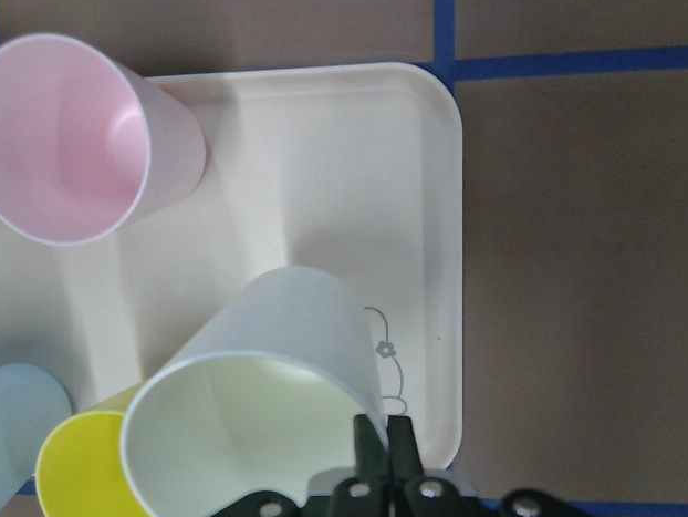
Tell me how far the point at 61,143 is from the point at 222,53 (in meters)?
0.10

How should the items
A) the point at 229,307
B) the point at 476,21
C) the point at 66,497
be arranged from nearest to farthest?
the point at 229,307 → the point at 66,497 → the point at 476,21

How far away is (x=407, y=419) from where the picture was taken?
15.3 centimetres

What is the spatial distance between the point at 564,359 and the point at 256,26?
0.25 metres

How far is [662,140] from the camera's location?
0.875 ft

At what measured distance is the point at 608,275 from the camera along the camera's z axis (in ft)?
0.92

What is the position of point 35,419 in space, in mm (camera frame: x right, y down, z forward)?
(-179, 93, 298)

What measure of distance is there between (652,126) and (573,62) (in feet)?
0.18

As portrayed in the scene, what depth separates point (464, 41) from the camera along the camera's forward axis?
0.878ft

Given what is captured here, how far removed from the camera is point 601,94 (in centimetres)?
26.5

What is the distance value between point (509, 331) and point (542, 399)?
4.6cm

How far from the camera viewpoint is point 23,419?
0.957 ft

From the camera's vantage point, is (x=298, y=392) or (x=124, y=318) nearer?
(x=298, y=392)

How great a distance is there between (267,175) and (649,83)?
20.8 centimetres

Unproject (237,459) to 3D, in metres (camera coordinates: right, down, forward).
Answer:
(-0.039, 0.074, 0.187)

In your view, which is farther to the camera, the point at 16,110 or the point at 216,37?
the point at 216,37

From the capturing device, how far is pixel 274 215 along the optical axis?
291 mm

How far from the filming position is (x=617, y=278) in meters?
0.28

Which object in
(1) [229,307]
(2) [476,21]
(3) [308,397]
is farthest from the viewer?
(2) [476,21]

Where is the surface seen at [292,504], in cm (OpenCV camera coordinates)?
(-1.1, 5.2, 10.8)

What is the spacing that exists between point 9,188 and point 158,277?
0.09m

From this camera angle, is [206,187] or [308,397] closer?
[308,397]

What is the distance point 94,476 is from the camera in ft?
0.80
